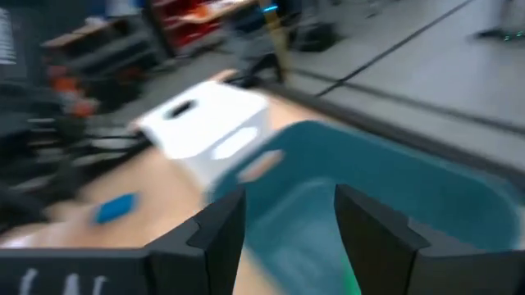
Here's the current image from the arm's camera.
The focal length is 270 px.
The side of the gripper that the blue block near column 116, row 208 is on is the left.
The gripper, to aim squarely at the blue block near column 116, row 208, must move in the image down.
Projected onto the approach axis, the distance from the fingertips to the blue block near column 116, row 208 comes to 0.236 meters.
